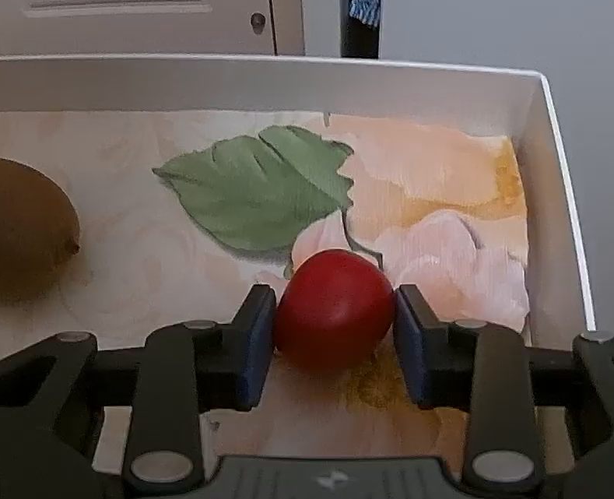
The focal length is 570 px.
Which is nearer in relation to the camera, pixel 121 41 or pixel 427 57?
pixel 427 57

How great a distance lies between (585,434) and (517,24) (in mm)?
219

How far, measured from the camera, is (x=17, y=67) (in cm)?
19.9

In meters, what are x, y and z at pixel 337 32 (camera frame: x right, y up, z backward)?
(0.014, 0.103, -0.263)

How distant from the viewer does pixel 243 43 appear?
4.096 feet

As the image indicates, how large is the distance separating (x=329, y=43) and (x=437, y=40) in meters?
0.052

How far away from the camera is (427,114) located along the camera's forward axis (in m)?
0.193

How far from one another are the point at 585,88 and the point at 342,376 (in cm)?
20.9

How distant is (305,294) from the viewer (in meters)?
0.135

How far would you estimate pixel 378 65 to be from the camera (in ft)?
0.591

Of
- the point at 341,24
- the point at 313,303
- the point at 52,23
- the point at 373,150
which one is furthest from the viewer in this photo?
the point at 52,23

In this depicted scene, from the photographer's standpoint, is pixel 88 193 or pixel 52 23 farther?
pixel 52 23

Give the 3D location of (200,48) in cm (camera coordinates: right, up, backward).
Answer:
(-25.1, 46.0, -127.6)

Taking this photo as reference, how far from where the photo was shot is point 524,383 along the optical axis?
0.079 m

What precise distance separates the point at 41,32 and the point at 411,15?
4.284 feet

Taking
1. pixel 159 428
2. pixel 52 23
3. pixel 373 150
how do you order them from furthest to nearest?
pixel 52 23 → pixel 373 150 → pixel 159 428

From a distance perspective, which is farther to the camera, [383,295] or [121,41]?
[121,41]

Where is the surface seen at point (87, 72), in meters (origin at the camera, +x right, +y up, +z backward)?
(-0.082, 0.064, -0.198)

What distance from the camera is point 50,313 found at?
0.589 feet

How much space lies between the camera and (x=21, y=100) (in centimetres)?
21.3

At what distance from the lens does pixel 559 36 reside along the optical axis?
0.245 m

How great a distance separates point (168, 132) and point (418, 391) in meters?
0.143

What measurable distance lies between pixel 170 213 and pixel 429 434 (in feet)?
0.367
